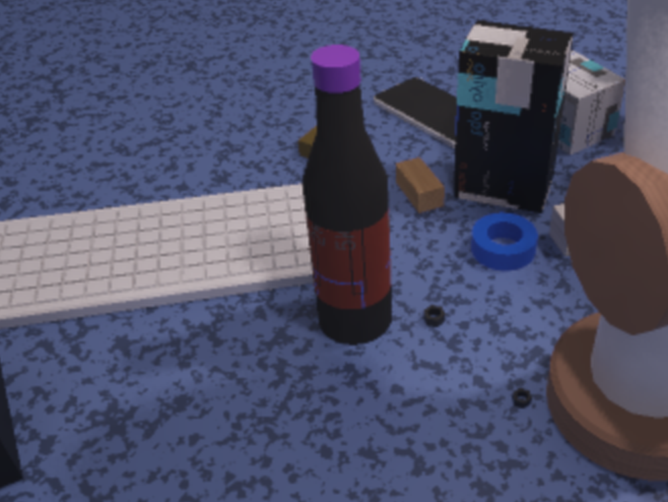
Camera distance of pixel x=212, y=139? Answer: About 33.6 inches from the camera.
Determine the distance from the bottle at x=346, y=206 to the box at x=510, y=112. Answer: About 8.7 inches.
Estimate how far from the lens the box at x=510, y=112 is. Answer: Its depth is about 26.1 inches.
Give me the range from the camera to the block at x=419, y=185. Answer: Around 28.5 inches.
What's the depth to the bottle at x=346, y=206? Answer: Roughly 20.6 inches from the viewpoint.
Kindly provide the distance between pixel x=476, y=232 and the block at x=419, y=185. Answer: It comes to 3.1 inches.
depth from camera for pixel x=177, y=17 Answer: Depth: 43.1 inches.
